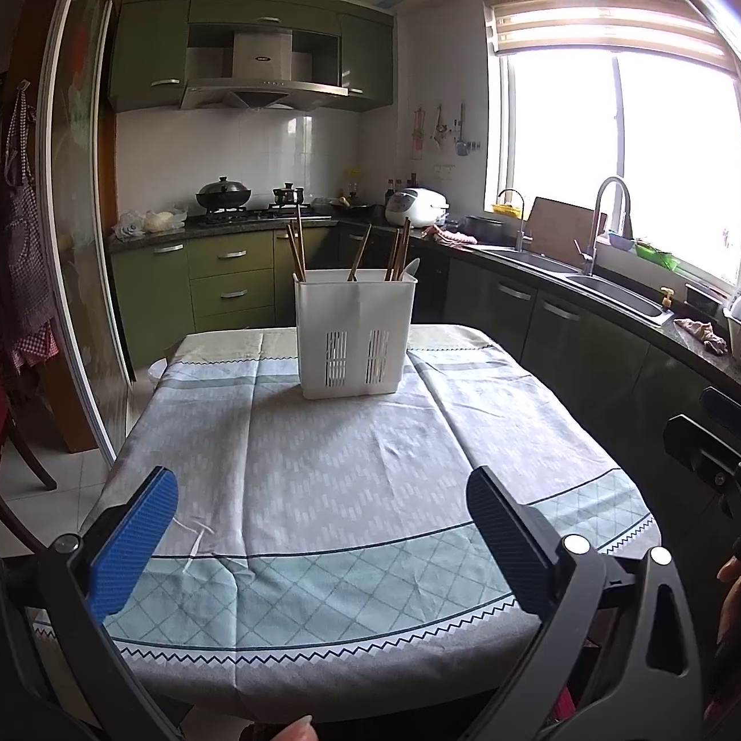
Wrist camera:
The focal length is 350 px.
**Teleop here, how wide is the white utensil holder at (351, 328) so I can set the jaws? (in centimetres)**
It measures about 14 centimetres.

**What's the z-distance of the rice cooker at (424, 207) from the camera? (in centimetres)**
Roughly 157 centimetres from the viewpoint.

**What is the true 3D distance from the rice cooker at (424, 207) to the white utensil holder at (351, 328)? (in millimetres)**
roughly 1476 millimetres

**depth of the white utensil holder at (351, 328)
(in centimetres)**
I'd estimate 41 centimetres.

